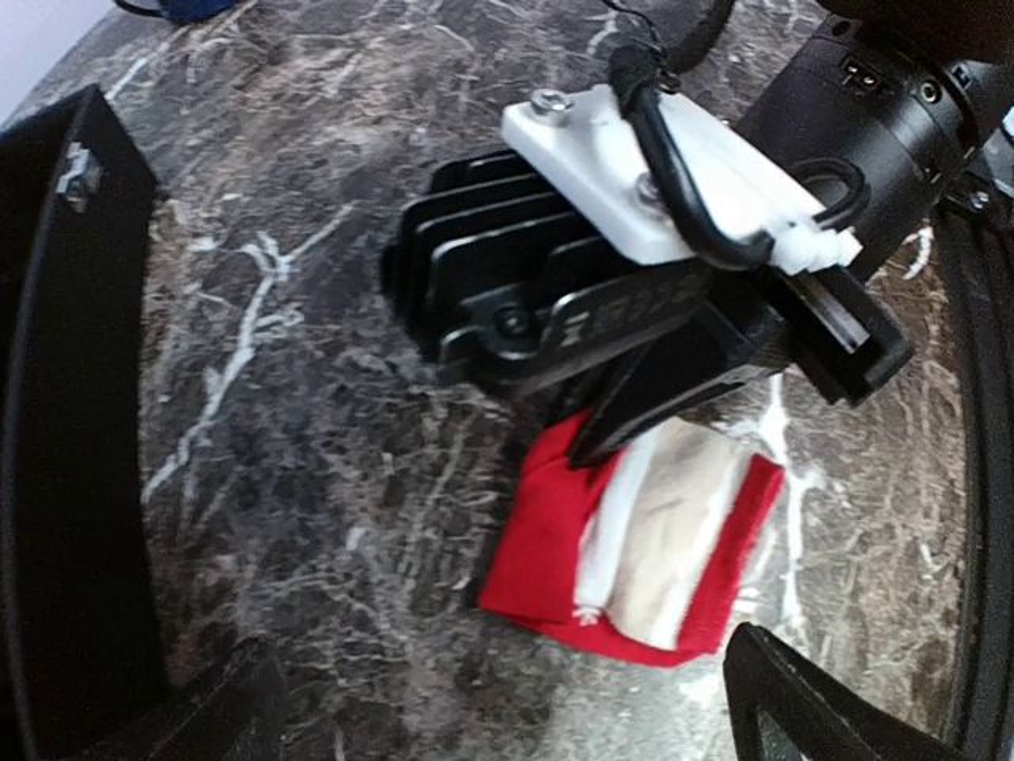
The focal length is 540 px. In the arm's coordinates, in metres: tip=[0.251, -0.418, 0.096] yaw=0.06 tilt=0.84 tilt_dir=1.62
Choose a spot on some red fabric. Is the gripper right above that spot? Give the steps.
Red fabric: pixel (533, 577)
Where the gripper would land: (503, 646)
Gap right in the picture ≈ 0.009 m
Gap up in the picture ≈ 0.022 m
Picture right, in the arm's axes = (cos(yaw), sin(yaw)) = (cos(0.06), sin(0.06)) = (0.998, 0.060)
Picture up, in the arm's axes = (-sin(yaw), cos(yaw)) = (-0.060, 0.998)
Move = gap right × picture right + gap up × picture up = 0.009 × (0.998, 0.060) + 0.022 × (-0.060, 0.998) = (0.008, 0.022) m
New position = tip + move = (0.251, -0.418) + (0.008, 0.022) = (0.259, -0.396) m
Distance to move = √(0.008² + 0.022²) = 0.023 m
Lined up (within 0.02 m)? 0.023 ≥ 0.02, so no
